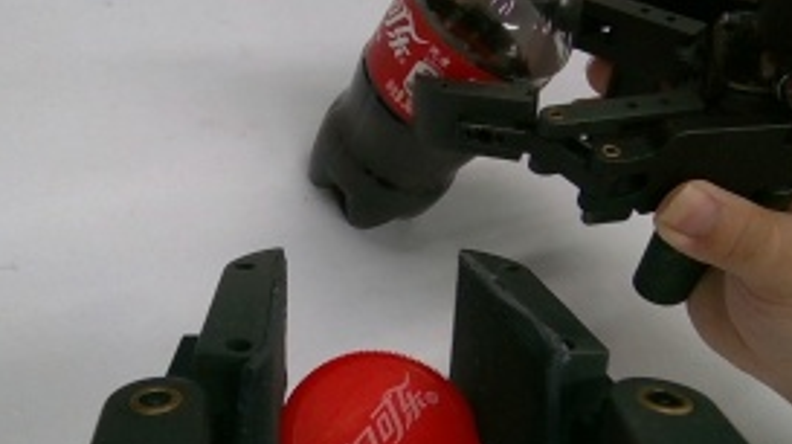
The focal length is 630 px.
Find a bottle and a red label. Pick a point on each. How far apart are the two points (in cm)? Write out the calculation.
Bottle: pixel (483, 13), depth ~ 20.4 cm
Red label: pixel (410, 50), depth ~ 21.4 cm
Difference in the image plane ~ 2.4 cm
Depth difference = 21.4 - 20.4 = 1.0 cm
Total distance = sqrt(difference in the image plane**2 + depth difference**2) = sqrt(2.4**2 + 1.0**2) = 2.6 cm
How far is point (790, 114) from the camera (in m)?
0.181
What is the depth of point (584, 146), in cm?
18.6
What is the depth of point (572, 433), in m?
0.081
